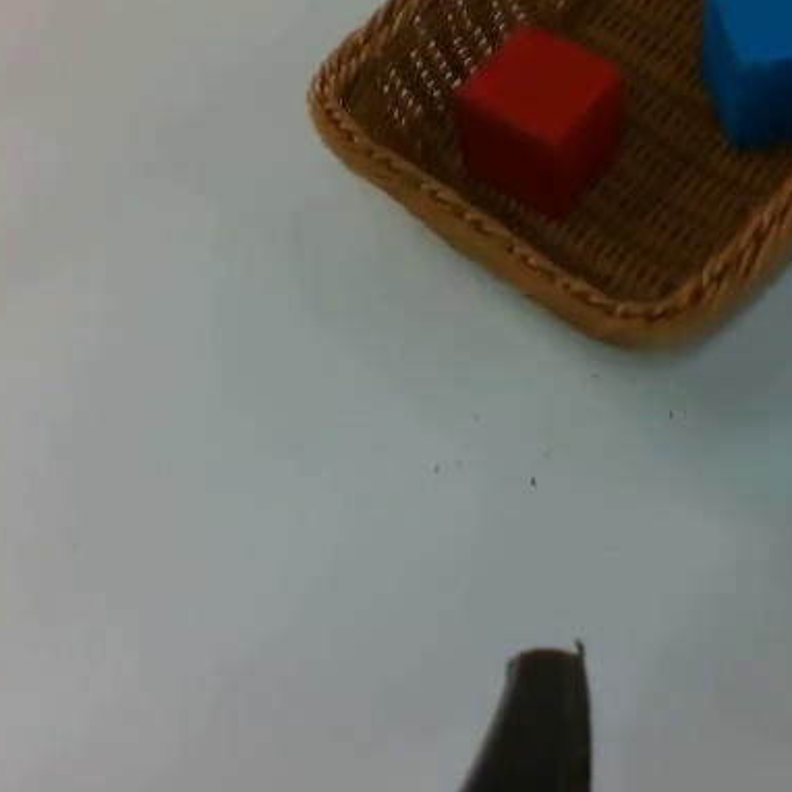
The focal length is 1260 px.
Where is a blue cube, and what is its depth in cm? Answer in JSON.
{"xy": [782, 44], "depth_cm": 50.4}
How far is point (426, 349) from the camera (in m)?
0.520
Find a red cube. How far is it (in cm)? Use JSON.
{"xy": [542, 102], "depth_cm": 49.9}
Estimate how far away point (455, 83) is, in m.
0.559
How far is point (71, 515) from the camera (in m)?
0.492
